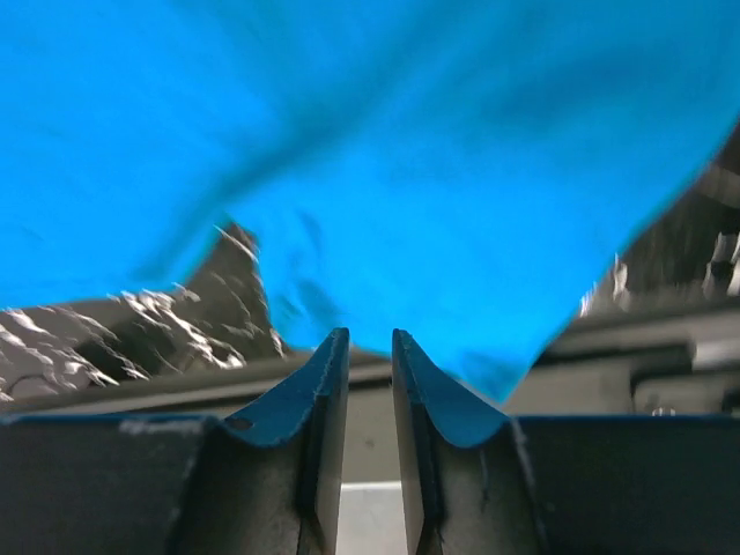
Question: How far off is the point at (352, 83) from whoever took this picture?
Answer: I'd say 0.176 meters.

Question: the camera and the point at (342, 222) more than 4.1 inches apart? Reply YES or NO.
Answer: YES

